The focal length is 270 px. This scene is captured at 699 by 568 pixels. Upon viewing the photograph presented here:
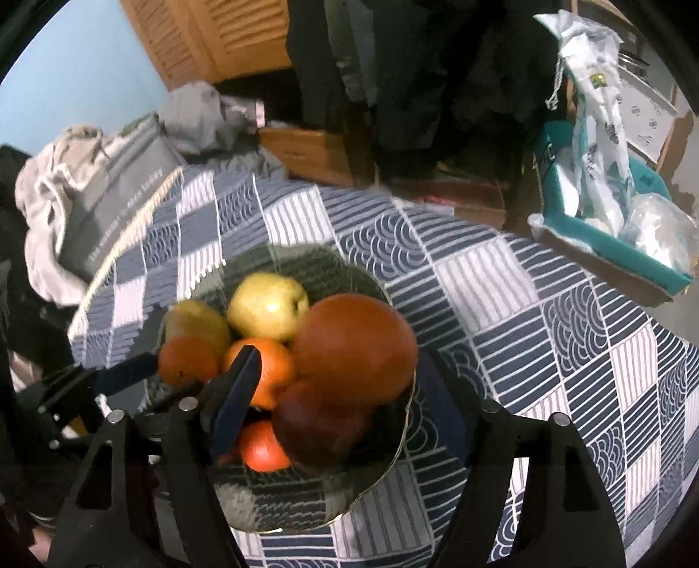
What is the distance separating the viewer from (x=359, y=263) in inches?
10.04

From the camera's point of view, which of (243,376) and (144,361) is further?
(144,361)

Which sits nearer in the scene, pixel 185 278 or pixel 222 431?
pixel 222 431

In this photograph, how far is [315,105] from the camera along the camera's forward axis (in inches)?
17.33

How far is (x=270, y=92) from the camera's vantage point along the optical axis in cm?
69.8

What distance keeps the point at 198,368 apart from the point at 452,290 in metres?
0.20

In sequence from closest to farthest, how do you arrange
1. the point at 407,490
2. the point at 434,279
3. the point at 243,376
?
the point at 243,376, the point at 407,490, the point at 434,279

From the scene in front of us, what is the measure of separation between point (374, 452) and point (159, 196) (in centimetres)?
50.4

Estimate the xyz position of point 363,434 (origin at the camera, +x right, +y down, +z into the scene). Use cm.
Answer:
(1.5, 9.1, 14.3)

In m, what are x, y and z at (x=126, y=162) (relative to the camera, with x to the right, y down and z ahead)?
(-0.390, -0.221, 0.347)

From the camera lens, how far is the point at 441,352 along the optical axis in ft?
0.63

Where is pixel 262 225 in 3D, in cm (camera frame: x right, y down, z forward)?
(-9.0, -6.9, 31.0)

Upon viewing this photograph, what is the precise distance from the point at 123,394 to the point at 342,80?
58.3cm

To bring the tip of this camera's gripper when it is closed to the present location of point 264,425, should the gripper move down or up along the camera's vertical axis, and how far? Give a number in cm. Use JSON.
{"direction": "down", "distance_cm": 6.7}

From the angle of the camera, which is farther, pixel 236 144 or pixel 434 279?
pixel 236 144

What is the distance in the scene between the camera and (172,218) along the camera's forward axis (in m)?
0.36

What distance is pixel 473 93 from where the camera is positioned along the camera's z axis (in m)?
0.33

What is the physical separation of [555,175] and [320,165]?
24.41 inches

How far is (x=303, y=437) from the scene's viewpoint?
0.14 m

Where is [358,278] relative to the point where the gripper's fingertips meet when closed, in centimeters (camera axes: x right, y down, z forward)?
(1.5, -3.9, 8.1)

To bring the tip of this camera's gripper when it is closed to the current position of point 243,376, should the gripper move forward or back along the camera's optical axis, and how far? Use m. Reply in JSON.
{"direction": "back", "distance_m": 0.038}

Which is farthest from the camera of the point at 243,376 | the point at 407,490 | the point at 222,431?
the point at 407,490

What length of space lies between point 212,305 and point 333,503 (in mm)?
210

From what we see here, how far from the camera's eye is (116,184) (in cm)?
34.7

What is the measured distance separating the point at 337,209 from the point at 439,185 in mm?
446

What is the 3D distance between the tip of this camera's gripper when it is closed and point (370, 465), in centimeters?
7.8

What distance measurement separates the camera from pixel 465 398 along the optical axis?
7.5cm
